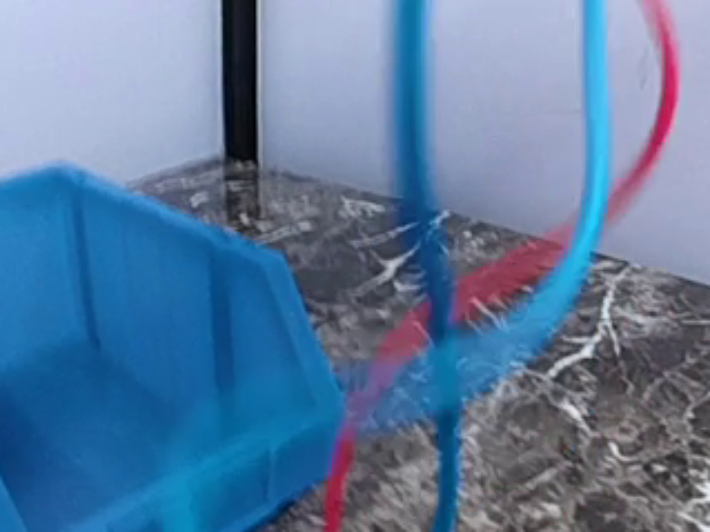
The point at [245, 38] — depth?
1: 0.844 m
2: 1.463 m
1
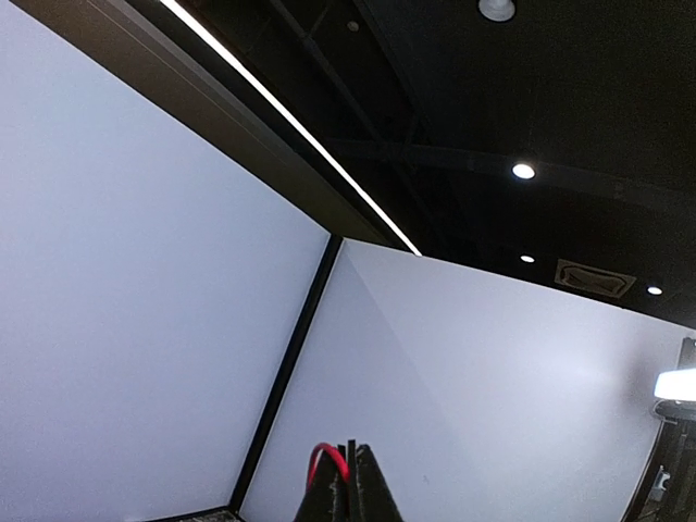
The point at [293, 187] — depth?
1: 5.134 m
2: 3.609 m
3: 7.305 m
2
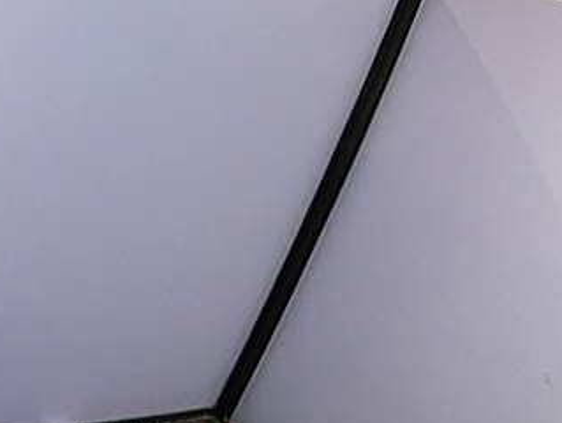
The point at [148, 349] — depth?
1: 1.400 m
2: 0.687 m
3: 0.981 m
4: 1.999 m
3
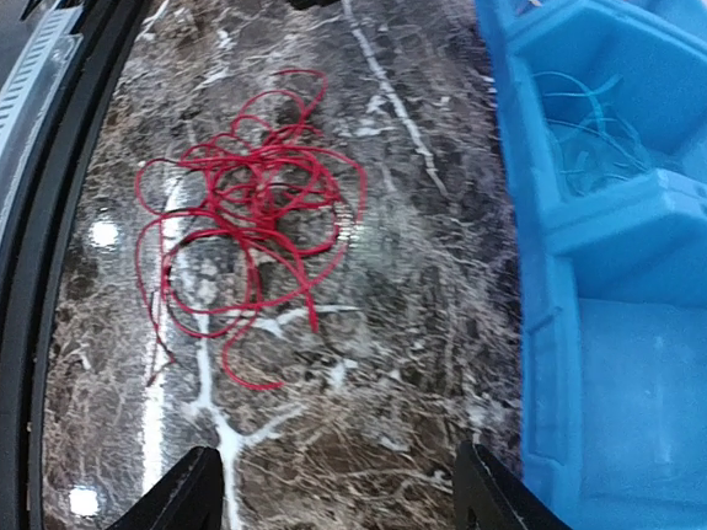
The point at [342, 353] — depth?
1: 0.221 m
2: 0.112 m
1
